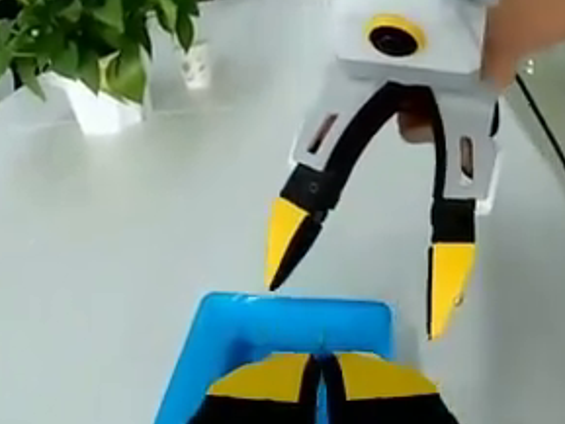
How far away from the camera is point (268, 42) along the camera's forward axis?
35.92 inches

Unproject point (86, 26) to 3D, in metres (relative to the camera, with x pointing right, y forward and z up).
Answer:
(-0.266, 0.465, 0.237)

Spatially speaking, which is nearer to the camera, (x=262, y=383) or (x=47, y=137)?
(x=262, y=383)

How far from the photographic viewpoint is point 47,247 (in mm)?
412

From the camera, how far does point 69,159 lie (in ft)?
1.887

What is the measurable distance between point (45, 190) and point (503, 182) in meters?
0.578

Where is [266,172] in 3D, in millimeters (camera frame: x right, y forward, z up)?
(-18, 470, 44)

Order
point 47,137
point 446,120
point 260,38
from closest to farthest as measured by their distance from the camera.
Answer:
point 446,120
point 47,137
point 260,38

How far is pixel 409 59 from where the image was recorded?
0.589ft

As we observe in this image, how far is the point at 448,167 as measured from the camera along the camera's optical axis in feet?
0.627

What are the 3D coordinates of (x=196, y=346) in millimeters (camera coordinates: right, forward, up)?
(-54, 244, -84)

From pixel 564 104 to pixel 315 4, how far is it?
1.812m

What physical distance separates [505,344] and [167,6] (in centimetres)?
54.9

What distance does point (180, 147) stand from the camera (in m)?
0.548

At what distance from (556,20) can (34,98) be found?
1063mm

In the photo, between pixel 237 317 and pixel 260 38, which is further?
pixel 260 38

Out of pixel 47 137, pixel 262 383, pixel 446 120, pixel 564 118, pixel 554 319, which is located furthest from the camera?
pixel 564 118

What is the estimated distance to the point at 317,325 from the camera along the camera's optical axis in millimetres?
260

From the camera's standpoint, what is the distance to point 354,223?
38.2cm

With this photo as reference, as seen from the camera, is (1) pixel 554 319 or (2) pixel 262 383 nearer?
(2) pixel 262 383

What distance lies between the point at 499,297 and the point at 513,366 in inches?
2.47

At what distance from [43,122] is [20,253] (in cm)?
43.0

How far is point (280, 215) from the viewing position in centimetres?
22.3
